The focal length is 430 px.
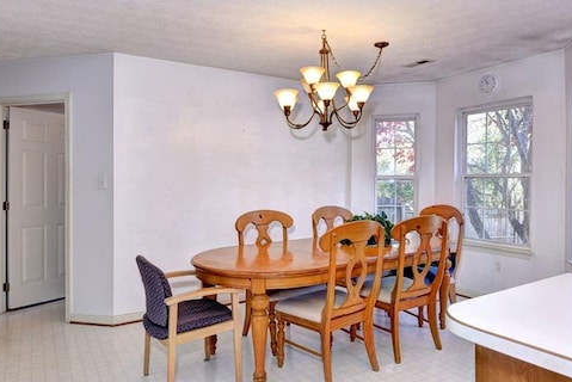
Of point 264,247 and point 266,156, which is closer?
point 264,247

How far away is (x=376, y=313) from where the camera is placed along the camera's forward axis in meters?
3.99

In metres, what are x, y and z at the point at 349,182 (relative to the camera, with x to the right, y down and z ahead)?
(0.75, -0.10, 5.09)

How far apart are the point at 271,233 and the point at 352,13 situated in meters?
2.48

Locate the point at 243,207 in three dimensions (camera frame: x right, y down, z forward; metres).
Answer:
(-0.44, 0.17, 4.48)

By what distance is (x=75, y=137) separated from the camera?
3919 mm

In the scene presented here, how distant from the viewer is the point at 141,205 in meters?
3.93

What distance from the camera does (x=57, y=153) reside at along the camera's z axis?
480 centimetres

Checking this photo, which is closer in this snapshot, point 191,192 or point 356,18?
point 356,18

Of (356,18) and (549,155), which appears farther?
(549,155)

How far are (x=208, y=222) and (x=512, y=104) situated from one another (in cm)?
317

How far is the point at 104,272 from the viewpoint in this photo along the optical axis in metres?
3.83

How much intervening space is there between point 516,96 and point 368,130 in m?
1.62

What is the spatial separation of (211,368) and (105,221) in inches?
66.6

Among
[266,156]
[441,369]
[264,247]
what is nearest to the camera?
[441,369]

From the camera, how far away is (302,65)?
414 cm

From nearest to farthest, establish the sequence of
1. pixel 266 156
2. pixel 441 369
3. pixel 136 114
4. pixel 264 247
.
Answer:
pixel 441 369
pixel 264 247
pixel 136 114
pixel 266 156

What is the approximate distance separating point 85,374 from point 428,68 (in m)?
3.88

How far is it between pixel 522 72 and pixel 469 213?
1473 mm

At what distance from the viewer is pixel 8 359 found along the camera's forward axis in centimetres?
307

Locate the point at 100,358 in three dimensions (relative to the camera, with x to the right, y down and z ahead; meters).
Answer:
(-1.30, 1.18, 3.07)

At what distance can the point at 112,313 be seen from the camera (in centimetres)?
381

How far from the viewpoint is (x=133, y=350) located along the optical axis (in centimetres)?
321
